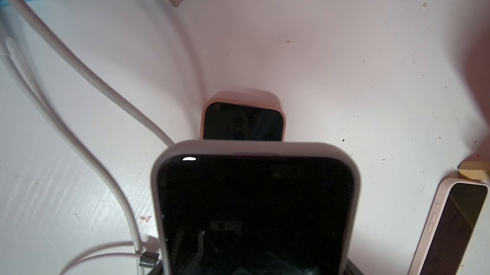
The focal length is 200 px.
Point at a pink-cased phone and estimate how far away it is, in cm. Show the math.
Location: (244, 124)
Opposite edges: (202, 119), (284, 127)
Size in the image = √((284 - 202)² + (127 - 119)²) = 82 px
True size ≈ 7.2 cm
Distance = focal length · true size / size in the image = 200 · 7.2 / 82 = 17.6 cm
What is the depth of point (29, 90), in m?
0.142
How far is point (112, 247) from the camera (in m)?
0.182
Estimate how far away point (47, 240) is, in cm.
16.9
